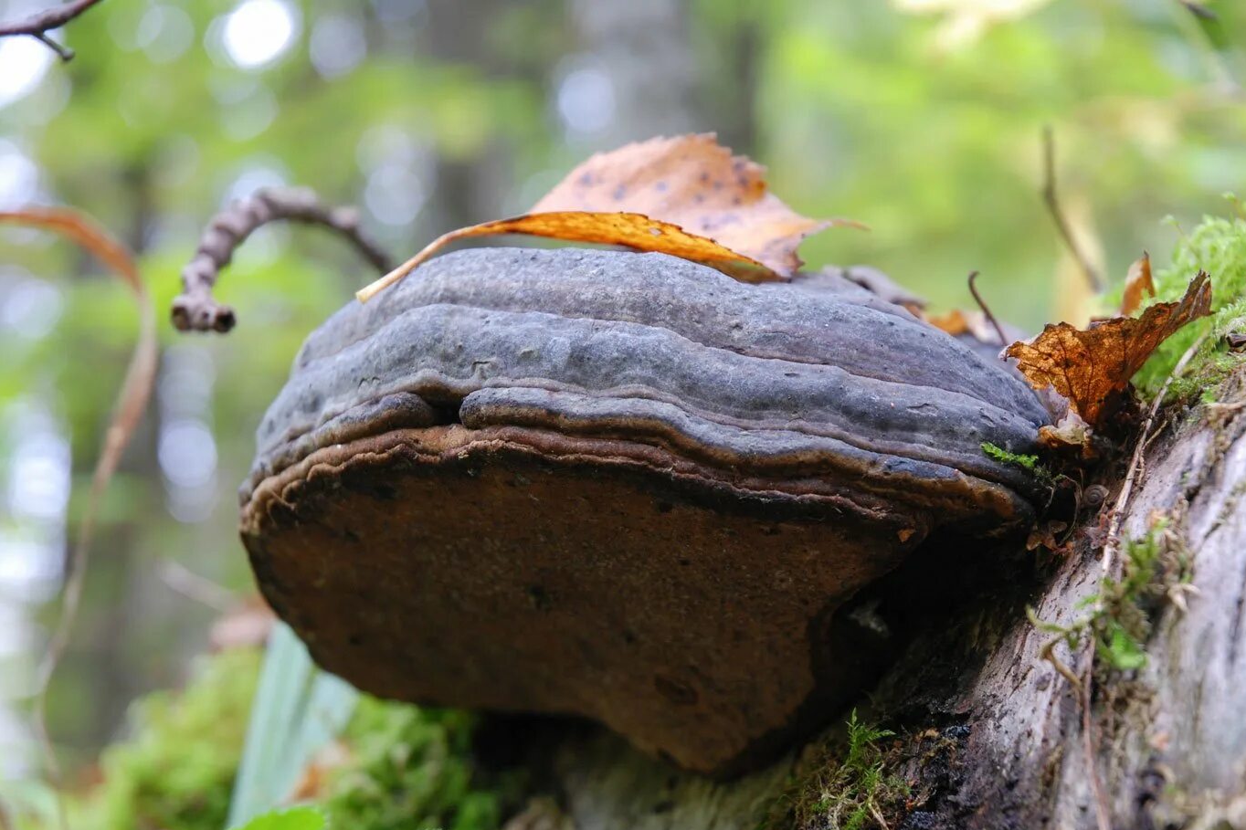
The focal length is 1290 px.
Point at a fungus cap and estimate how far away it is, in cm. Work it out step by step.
Position in the image: (621, 493)
Opposite edges: (242, 504), (1029, 476)
Apparent span = √((1029 - 242)² + (504 - 476)²) = 787 px
Physical span ≈ 14.3 cm
Distance from the camera = focal length · physical span / apparent span = 1290 · 14.3 / 787 = 23.4 cm
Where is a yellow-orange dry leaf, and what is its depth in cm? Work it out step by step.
Position in the image: (659, 211)
Opposite edges: (358, 296), (829, 224)
Apparent span = √((829 - 358)² + (296 - 224)²) = 476 px
Physical span ≈ 10.4 cm
Distance from the camera = focal length · physical span / apparent span = 1290 · 10.4 / 476 = 28.2 cm
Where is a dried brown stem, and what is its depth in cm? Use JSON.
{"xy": [1088, 678], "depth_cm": 21.2}
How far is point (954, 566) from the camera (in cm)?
25.3
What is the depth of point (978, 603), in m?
0.254
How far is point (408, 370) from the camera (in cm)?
23.3
